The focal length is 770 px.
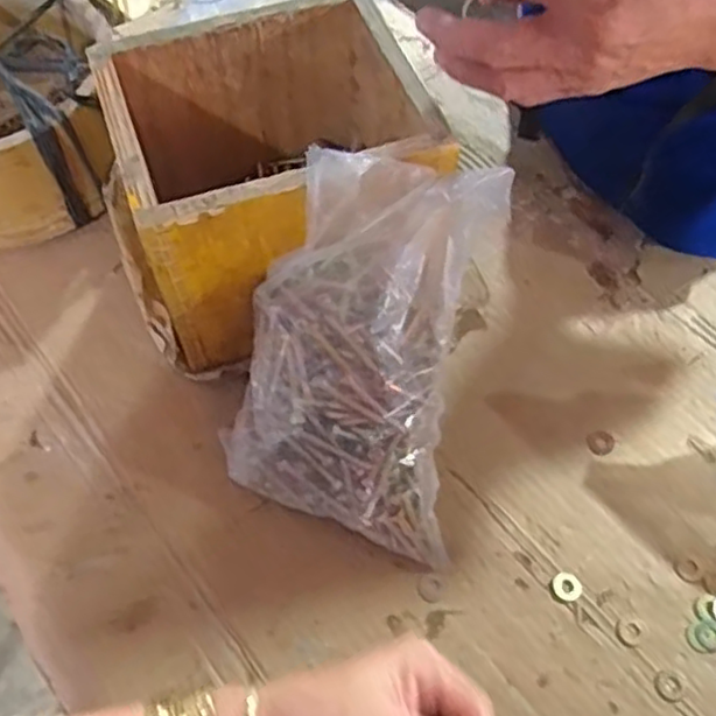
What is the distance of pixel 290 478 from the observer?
1.658 ft

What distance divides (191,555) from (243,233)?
0.723ft

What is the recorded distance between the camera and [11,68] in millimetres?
647

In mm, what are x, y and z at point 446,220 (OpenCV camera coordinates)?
(57, -88, 490)

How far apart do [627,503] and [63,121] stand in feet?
1.690

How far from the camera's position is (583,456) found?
0.568 m

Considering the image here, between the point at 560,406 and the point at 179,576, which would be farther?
the point at 560,406

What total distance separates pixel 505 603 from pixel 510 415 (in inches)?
5.56

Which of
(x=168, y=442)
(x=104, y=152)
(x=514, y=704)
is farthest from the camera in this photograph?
(x=104, y=152)

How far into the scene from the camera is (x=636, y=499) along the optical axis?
0.550 metres

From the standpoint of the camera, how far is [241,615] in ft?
1.654

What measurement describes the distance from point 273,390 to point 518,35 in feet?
0.852

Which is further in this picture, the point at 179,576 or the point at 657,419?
the point at 657,419

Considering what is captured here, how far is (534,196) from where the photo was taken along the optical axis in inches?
27.56

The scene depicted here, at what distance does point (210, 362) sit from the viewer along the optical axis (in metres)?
0.592

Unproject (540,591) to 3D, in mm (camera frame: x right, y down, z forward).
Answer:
(123, 158, 517)

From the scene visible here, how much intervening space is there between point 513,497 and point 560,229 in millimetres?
261

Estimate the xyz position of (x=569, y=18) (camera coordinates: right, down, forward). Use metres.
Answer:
(0.112, -0.179, 0.399)

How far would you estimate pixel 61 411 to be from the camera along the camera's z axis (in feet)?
1.944

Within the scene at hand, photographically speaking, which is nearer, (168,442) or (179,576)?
(179,576)

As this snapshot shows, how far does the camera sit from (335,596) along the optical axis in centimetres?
51.3

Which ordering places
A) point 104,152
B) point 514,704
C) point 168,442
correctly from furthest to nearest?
point 104,152 → point 168,442 → point 514,704

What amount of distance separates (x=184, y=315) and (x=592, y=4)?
1.066ft
